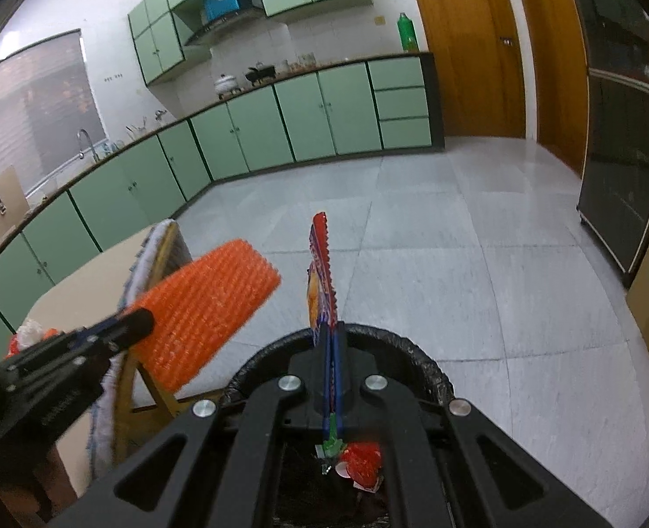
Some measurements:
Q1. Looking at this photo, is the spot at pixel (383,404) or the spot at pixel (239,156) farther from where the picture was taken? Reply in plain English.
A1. The spot at pixel (239,156), it's more distant.

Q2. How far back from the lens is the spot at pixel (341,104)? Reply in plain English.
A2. Roughly 1.7 metres from the viewpoint.

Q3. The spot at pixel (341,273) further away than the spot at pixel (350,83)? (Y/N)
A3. N

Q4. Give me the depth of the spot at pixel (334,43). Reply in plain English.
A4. 1.7 metres.

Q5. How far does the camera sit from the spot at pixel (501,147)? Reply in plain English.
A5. Close to 1.6 metres.

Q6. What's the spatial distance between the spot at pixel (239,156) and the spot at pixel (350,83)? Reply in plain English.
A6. The distance is about 1.1 metres.

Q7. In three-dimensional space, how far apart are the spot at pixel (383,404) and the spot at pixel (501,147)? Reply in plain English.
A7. Around 2.3 metres.

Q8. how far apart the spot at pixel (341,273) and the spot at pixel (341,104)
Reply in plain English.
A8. Best guess: 1.4 metres.

